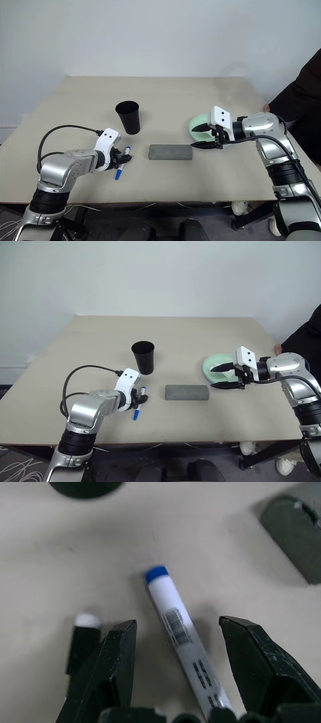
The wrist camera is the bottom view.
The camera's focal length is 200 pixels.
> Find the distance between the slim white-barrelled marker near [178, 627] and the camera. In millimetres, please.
102mm
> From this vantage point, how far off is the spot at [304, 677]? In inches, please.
2.4in
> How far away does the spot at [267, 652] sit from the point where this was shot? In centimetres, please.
6.7cm
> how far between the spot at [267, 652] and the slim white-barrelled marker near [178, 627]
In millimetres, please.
45mm
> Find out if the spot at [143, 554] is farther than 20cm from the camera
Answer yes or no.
No
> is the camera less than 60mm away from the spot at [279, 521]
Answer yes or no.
No
